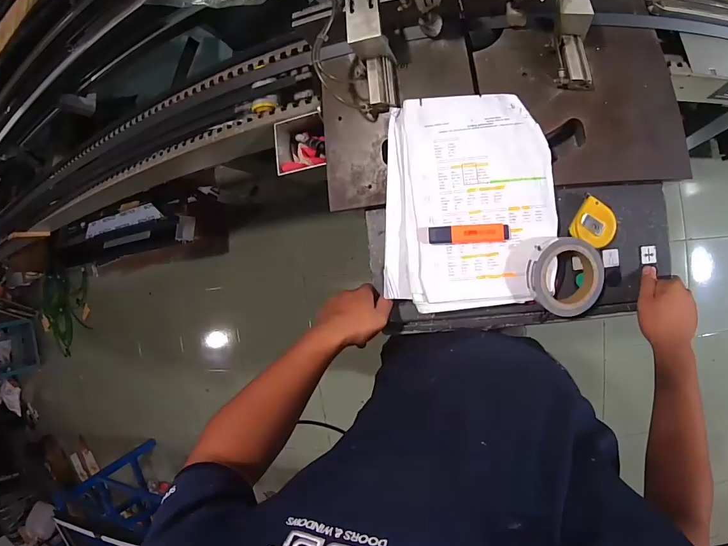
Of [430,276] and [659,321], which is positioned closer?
[659,321]

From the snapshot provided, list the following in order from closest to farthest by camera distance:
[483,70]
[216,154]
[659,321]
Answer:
1. [659,321]
2. [483,70]
3. [216,154]

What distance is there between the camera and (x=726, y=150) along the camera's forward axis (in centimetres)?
82.9

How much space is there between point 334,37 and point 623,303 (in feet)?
2.209

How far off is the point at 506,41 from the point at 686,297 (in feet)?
1.571

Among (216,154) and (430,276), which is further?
(216,154)

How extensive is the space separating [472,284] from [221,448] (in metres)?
0.395

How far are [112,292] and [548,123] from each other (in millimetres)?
2537

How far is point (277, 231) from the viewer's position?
5.534ft

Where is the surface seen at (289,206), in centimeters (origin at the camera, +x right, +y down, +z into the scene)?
(-31.6, -28.0, 163.1)

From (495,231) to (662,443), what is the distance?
0.371m

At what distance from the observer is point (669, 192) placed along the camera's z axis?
46.47 inches

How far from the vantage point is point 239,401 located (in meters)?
0.425

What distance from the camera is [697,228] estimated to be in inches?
45.80

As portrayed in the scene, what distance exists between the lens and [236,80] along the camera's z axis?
2.245 feet

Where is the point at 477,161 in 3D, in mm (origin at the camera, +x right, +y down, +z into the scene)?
(161, -162, 534)

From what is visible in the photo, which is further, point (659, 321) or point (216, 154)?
point (216, 154)

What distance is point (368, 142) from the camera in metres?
0.599

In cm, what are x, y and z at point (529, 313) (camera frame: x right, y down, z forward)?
(25.4, 6.2, 56.8)

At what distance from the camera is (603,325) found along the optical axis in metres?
1.301

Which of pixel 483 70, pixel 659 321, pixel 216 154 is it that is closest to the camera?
pixel 659 321

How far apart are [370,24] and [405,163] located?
22.0 centimetres

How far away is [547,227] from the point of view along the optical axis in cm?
51.9
